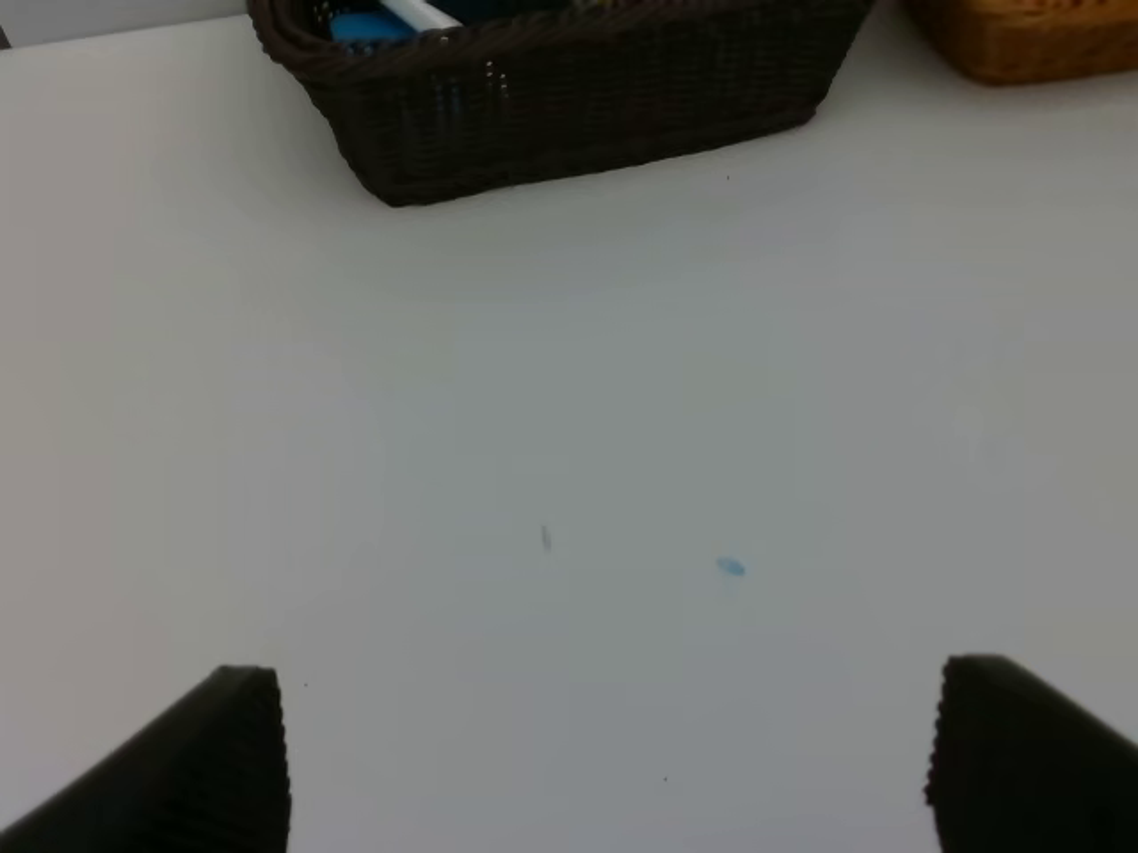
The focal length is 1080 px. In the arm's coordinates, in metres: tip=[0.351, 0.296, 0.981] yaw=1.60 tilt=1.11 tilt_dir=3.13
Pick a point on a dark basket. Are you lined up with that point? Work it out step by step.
Dark basket: at (587, 109)
Going straight down, the gripper lands: below the picture
Gap right in the picture ≈ 0.016 m
Gap up in the picture ≈ 0.375 m
Picture right, in the arm's axes = (cos(yaw), sin(yaw)) = (cos(1.60), sin(1.60)) = (-0.029, 1.000)
Picture up, in the arm's axes = (-sin(yaw), cos(yaw)) = (-1.000, -0.029)
Move = gap right × picture right + gap up × picture up = 0.016 × (-0.029, 1.000) + 0.375 × (-1.000, -0.029) = (-0.375, 0.005) m
New position = tip + move = (0.351, 0.296) + (-0.375, 0.005) = (-0.024, 0.301) m
Length of the move = √((-0.375)² + 0.005²) = 0.375 m
Lined up (within 0.02 m)? 0.375 ≥ 0.02, so no
